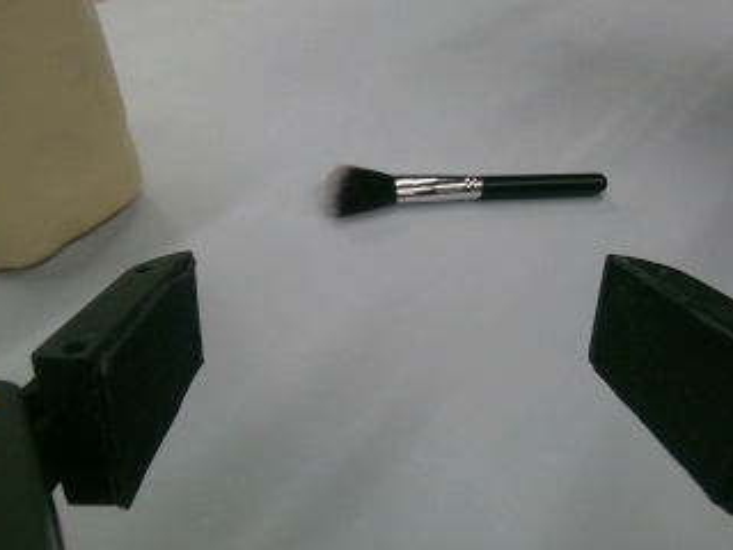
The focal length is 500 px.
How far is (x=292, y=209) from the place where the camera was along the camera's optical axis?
0.250 m

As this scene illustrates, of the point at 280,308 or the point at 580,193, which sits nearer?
the point at 280,308

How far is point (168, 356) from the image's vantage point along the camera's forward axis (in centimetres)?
8.6

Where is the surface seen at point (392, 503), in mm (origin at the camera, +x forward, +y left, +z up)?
(172, -9, -79)

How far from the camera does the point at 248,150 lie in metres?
0.273

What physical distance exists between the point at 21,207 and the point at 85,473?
0.515 feet

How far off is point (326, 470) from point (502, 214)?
0.526ft

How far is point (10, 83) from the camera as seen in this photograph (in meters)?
0.156

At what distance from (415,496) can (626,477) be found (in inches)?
3.16

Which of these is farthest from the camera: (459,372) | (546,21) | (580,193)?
(546,21)

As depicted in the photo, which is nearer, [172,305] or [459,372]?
[172,305]

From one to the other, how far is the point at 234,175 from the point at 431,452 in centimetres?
16.9

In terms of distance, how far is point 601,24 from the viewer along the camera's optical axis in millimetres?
409

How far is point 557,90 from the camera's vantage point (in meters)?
0.343

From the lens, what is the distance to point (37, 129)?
0.564 ft

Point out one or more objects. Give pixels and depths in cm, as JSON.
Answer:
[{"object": "brush", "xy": [461, 184], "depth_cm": 26.0}]

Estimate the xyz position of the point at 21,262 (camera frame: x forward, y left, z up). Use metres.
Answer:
(0.199, 0.143, 0.005)

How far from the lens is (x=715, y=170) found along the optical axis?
306mm
